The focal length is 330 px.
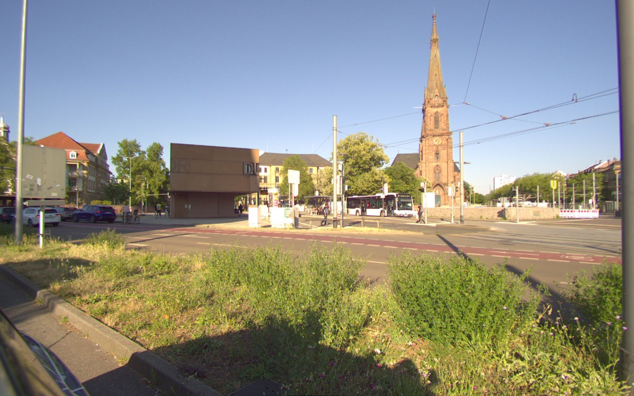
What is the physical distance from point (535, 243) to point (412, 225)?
14.7 meters

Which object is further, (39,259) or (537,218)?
(537,218)

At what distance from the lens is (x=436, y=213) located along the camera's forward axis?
149ft

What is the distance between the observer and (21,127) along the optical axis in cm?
1192

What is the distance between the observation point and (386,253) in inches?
406

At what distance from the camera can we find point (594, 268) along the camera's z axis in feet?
26.2

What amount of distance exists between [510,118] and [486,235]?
6.18 m

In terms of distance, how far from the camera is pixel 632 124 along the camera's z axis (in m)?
2.41

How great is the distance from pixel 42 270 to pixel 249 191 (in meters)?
29.2

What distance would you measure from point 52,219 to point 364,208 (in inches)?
1307

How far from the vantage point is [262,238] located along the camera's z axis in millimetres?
15311

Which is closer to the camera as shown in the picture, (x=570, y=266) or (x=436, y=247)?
(x=570, y=266)

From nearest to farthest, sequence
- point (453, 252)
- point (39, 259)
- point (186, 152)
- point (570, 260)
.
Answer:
point (39, 259) → point (570, 260) → point (453, 252) → point (186, 152)

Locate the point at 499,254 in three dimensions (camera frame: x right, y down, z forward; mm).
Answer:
(5852, 1754, 10284)

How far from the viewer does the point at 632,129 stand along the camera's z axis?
7.94 ft

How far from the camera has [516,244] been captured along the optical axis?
43.3ft

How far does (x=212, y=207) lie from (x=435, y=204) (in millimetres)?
36741

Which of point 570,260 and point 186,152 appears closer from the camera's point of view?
point 570,260

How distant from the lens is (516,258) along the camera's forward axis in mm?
9537

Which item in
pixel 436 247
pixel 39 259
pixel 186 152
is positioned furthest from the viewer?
pixel 186 152

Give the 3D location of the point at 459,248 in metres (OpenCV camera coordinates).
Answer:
(5.13, 1.75, 11.46)

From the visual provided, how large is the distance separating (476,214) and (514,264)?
34.1 meters

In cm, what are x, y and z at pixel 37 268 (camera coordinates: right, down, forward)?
(-596, 151, 715)
